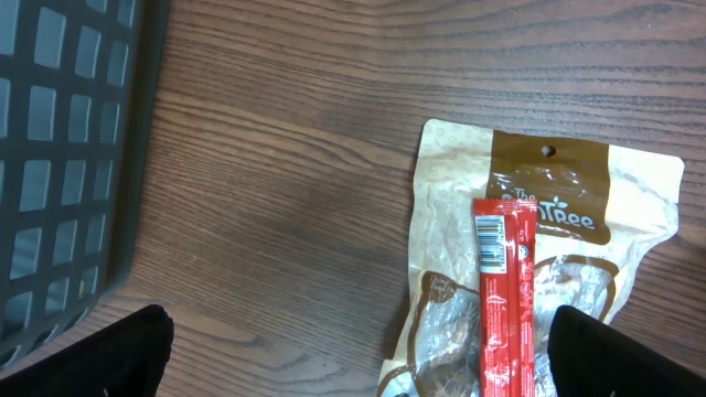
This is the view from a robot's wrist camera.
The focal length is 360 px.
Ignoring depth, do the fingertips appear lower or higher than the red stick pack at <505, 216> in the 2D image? In the 2D image, the fingertips appear lower than the red stick pack at <505, 216>.
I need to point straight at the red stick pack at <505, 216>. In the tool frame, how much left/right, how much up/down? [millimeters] You'd move 87 millimeters right and 26 millimeters down.
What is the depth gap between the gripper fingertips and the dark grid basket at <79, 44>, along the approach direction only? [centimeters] Around 13.1 centimeters forward.
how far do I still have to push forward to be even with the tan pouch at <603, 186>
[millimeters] 122 millimeters along the approach axis.
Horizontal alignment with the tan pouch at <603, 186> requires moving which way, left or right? Easy: right.
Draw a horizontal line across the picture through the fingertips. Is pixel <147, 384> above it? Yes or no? No.
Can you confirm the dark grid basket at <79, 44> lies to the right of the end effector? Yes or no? No
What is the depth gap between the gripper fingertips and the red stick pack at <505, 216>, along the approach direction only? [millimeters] Around 108 millimeters forward.
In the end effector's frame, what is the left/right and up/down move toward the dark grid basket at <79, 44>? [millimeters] Move 143 millimeters left and 63 millimeters up.
